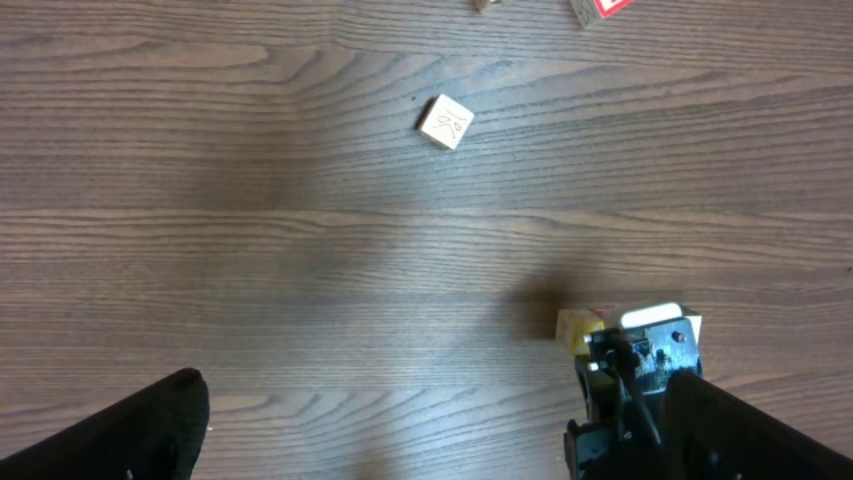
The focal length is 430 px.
how much do we shift the wrist sideways to center the fingers on the pale cream wooden cube near [448, 118]
I need it in inches. -> Right by 0.6 inches.
Along the line the hand is pointing, how far ahead of the fingertips does the pale cream wooden cube near [448, 118] lie (inches)? -> Around 9.9 inches.
